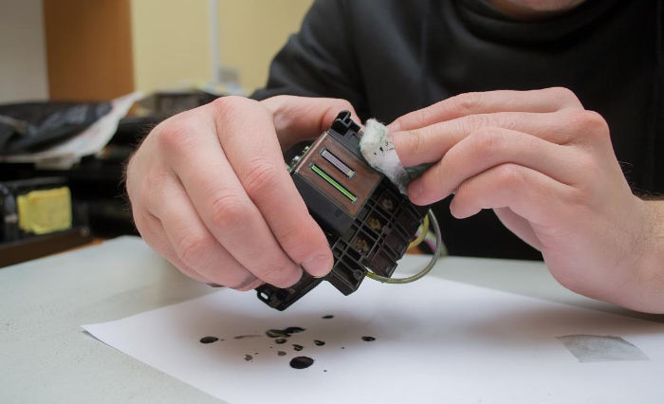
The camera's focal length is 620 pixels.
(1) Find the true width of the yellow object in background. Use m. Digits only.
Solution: 0.049
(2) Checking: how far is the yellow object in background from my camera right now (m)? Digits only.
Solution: 0.571
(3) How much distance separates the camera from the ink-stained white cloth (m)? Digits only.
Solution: 0.311
